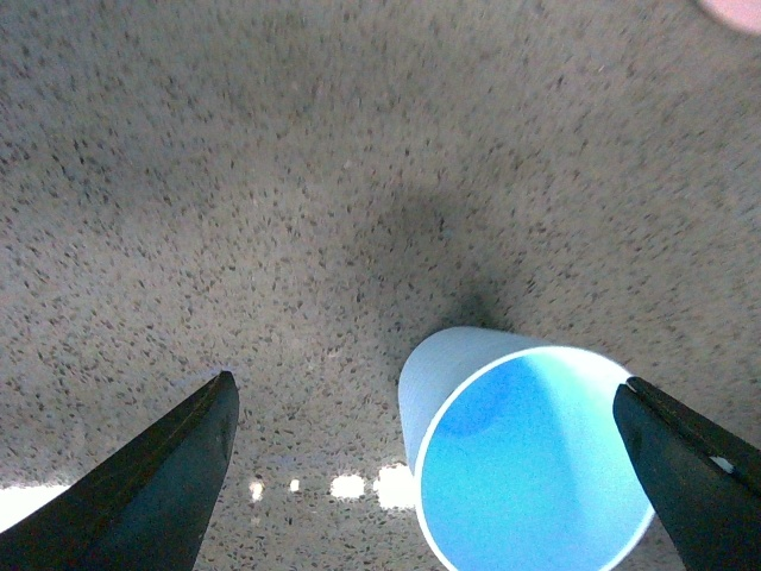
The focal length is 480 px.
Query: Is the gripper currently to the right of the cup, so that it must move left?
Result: Nope
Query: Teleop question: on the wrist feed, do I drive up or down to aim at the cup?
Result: down
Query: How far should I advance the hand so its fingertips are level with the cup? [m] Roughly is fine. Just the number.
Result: 0.04
